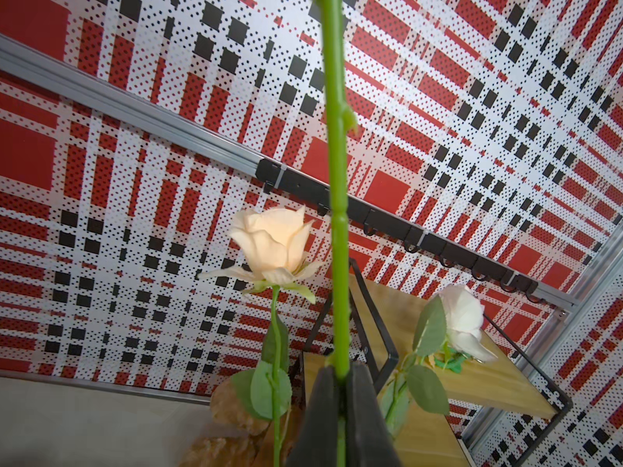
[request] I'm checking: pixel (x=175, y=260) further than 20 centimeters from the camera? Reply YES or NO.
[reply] YES.
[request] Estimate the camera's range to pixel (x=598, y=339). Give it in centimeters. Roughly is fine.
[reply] It's about 52 centimeters away.
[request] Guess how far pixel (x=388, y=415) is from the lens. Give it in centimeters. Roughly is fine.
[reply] Looks like 26 centimeters.
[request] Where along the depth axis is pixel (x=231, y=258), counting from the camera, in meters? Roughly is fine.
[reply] Pixel (x=231, y=258) sits about 0.47 meters away.
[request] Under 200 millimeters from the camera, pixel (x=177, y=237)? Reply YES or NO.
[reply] NO.
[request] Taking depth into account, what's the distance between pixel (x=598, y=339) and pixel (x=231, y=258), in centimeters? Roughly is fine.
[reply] 80 centimeters or so.
